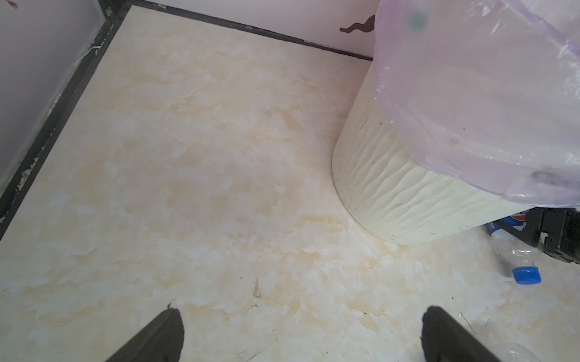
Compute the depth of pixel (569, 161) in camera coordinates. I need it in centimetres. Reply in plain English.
It's about 15.9 cm away.
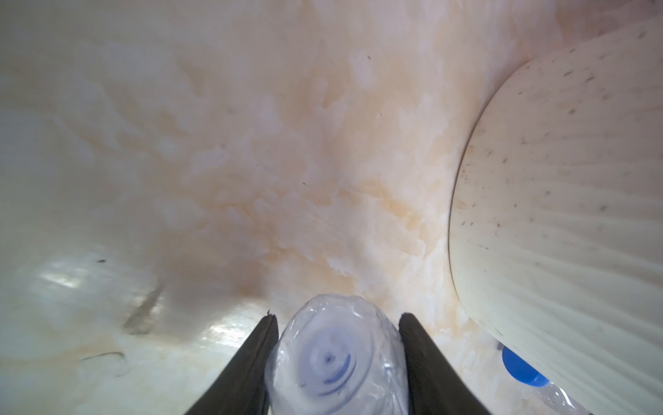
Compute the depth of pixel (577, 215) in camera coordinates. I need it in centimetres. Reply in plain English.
It's about 9.8 cm away.
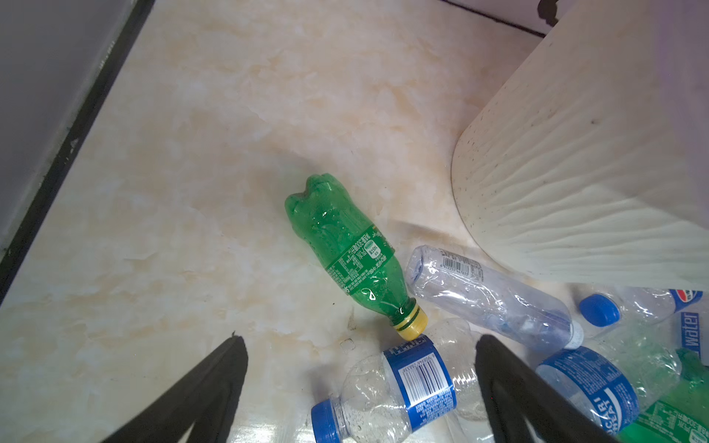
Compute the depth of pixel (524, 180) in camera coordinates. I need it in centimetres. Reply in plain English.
It's about 20.4 cm away.
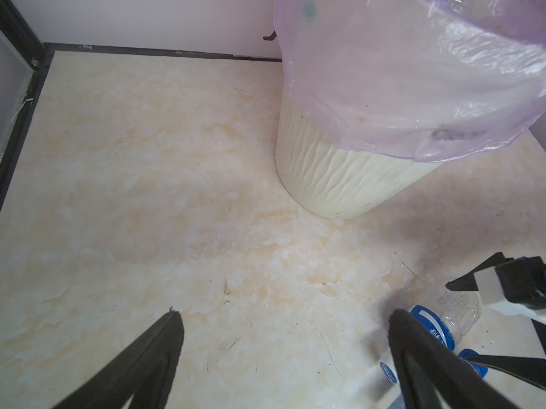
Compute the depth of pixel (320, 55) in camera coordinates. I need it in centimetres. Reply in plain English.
It's about 17.1 cm away.
